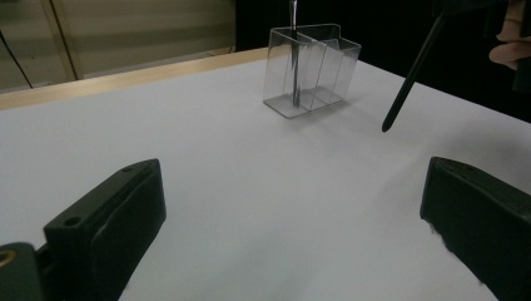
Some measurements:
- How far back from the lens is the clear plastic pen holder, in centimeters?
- 33.7cm
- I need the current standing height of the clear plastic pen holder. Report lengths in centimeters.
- 9.9cm
